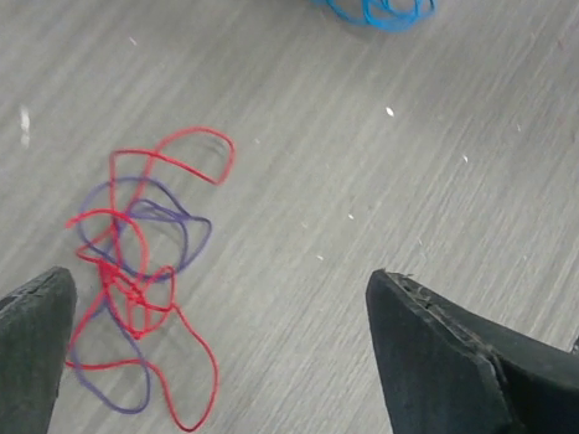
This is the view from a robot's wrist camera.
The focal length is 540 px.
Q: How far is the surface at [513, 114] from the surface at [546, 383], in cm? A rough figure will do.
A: They're about 36 cm apart.
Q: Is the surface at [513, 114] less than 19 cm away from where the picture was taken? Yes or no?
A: No.
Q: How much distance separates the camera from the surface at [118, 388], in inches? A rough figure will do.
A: Somewhere near 12 in.
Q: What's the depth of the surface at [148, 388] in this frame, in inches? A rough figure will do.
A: 12 in.
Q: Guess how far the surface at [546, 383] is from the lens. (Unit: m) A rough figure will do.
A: Roughly 0.07 m from the viewpoint.
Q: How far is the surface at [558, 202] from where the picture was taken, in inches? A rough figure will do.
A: 16 in.
